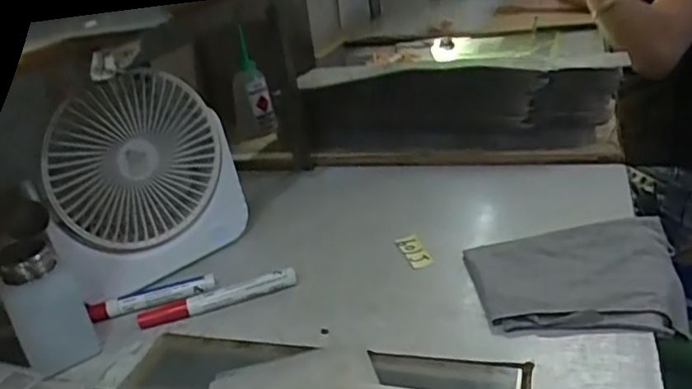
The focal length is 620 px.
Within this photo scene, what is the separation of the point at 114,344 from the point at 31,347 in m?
0.06

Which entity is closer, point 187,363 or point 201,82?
point 187,363

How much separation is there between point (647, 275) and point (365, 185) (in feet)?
1.19

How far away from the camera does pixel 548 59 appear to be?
0.83 meters

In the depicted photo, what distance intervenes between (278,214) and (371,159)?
0.18 meters

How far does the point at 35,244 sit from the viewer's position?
1.598 ft

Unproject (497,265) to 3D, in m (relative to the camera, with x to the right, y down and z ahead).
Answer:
(0.130, 0.061, 0.530)

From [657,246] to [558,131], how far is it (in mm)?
275

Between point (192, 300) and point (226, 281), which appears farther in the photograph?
point (226, 281)

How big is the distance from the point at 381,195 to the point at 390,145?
5.75 inches

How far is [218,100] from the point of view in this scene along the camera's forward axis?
103.3 cm

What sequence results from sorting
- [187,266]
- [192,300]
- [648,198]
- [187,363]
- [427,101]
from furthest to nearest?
1. [648,198]
2. [427,101]
3. [187,266]
4. [192,300]
5. [187,363]

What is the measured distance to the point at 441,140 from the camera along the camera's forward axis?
86.3cm

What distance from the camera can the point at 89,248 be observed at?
1.857 feet

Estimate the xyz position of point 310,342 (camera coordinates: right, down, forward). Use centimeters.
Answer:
(-2.8, 11.9, 49.6)

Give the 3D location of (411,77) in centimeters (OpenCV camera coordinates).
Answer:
(8.8, -15.6, 82.7)

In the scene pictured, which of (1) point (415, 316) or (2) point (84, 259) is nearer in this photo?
(1) point (415, 316)

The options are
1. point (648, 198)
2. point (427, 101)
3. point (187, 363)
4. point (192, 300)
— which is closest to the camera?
point (187, 363)

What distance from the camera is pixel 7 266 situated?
1.553 feet

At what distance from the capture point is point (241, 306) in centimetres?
55.2

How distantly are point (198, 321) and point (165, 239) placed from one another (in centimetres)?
9.9

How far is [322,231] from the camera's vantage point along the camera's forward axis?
67.5 centimetres

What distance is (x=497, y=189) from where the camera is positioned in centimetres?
74.6
